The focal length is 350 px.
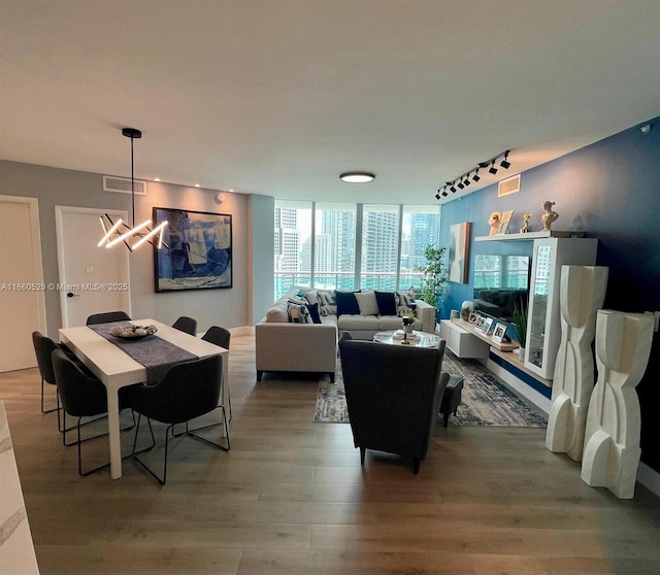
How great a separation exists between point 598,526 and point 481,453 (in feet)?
2.64

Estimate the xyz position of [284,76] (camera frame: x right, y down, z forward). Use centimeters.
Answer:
(-25, -116, 191)

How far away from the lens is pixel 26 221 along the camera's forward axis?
13.6ft

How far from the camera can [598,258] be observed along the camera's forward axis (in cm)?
290

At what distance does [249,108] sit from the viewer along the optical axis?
235cm

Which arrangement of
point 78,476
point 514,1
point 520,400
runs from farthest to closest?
point 520,400, point 78,476, point 514,1

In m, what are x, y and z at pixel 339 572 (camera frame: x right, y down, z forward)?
(0.05, 1.42, 1.74)

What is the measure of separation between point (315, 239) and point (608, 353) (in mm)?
5565

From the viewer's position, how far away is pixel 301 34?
1.54m

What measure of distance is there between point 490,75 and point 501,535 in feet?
8.37

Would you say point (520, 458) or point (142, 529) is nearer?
point (142, 529)

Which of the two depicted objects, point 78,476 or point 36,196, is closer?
point 78,476

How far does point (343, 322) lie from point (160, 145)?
3461mm

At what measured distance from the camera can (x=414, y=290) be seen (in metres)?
6.58

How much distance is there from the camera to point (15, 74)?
1949 millimetres

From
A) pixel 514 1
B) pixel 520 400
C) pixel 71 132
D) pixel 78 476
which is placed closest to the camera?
pixel 514 1

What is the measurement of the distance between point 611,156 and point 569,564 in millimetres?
2833

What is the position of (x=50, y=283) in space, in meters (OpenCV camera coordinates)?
(-3.47, -0.04, 4.33)

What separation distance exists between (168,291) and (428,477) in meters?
4.45

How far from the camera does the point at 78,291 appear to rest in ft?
15.1

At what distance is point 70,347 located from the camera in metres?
3.07

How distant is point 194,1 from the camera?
1.35 m

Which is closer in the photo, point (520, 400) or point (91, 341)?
point (91, 341)
